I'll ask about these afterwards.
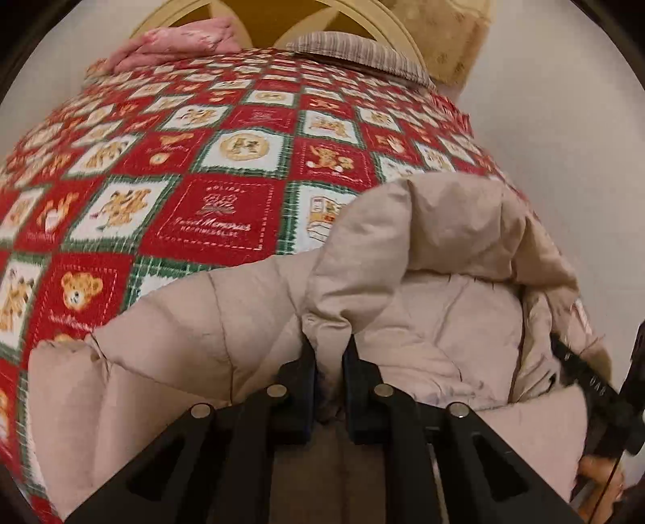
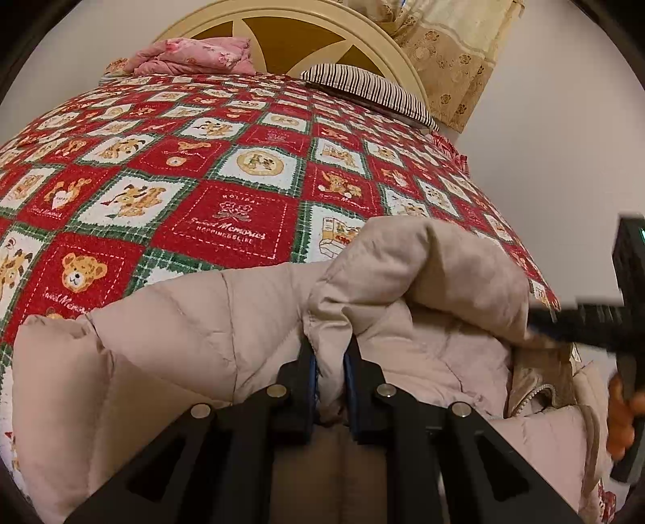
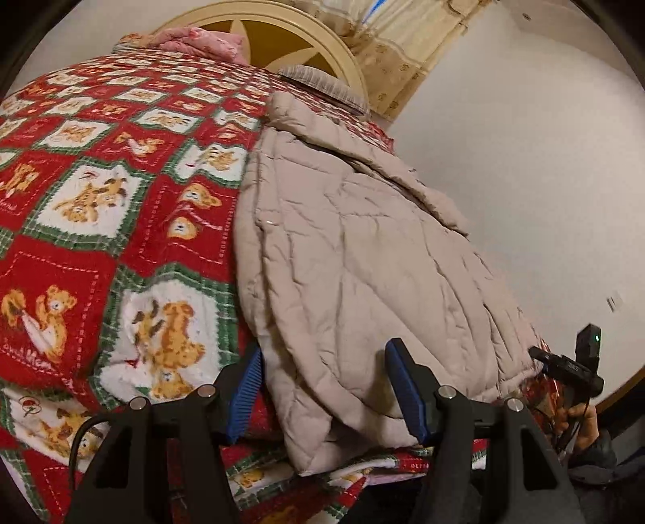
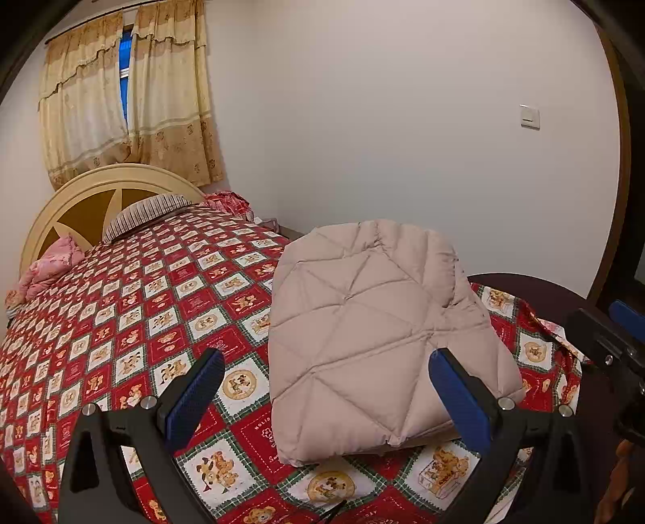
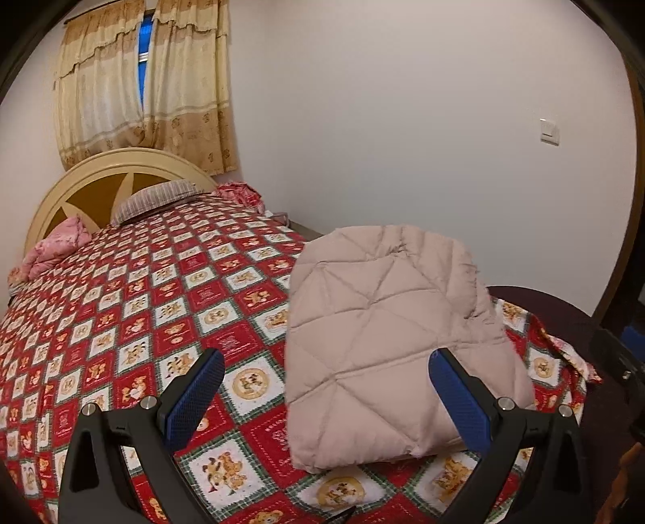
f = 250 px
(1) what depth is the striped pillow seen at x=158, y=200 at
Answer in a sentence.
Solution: Relative to the camera, the striped pillow seen at x=158, y=200 sits at a depth of 121.3 cm.
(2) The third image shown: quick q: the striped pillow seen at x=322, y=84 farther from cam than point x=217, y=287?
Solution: Yes
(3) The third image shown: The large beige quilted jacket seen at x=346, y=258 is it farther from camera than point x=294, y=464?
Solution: Yes
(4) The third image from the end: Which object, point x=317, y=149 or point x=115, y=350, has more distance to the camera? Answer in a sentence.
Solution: Of point x=317, y=149 and point x=115, y=350, the one farther from the camera is point x=317, y=149.
